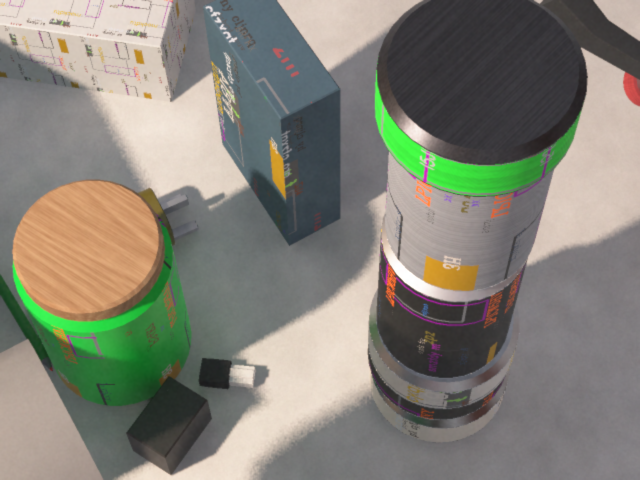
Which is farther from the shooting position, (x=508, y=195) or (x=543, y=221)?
(x=543, y=221)

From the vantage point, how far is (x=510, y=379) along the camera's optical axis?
0.90 meters

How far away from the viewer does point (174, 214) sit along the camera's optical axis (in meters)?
0.95

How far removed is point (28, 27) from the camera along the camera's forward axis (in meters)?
0.94

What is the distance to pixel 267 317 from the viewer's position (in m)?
0.92

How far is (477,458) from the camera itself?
873 mm

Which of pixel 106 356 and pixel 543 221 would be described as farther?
pixel 543 221

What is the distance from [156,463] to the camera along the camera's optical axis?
34.09 inches

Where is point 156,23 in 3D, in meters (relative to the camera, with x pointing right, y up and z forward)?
(-0.108, 0.143, 0.940)

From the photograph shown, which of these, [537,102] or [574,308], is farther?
[574,308]

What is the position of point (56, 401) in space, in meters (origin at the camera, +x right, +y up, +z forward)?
(-0.106, -0.065, 0.574)

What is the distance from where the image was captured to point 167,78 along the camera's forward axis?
96.6 centimetres

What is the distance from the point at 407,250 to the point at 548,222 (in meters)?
0.30

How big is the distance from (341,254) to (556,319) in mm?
145

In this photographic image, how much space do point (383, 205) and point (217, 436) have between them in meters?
0.19

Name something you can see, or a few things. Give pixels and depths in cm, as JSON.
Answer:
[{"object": "can", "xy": [479, 94], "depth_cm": 56.6}, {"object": "plug", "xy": [225, 374], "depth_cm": 88.7}]

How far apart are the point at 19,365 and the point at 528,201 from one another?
0.23 metres

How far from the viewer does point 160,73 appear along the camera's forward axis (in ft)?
3.15
